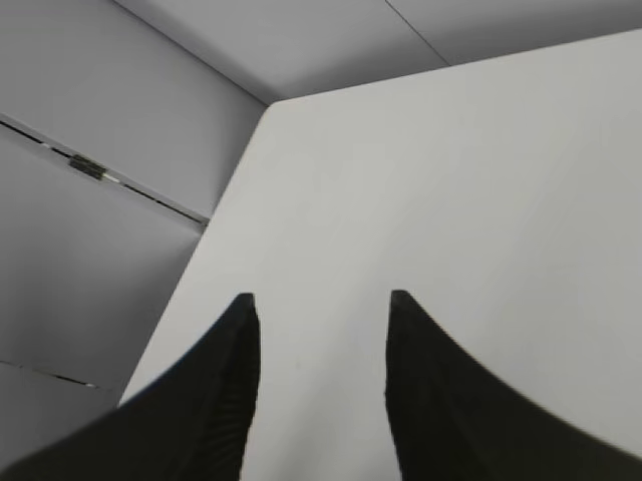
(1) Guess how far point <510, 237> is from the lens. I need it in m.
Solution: The camera is 0.331 m from point <510, 237>.
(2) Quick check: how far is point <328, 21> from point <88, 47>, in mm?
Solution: It comes to 363 mm.
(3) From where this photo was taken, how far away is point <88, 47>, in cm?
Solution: I'd estimate 70.1 cm.
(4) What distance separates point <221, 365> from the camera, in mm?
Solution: 85 mm or so.
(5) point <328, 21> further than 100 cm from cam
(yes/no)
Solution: No.
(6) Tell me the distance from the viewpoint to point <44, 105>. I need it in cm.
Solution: Point <44, 105> sits about 66.0 cm away.
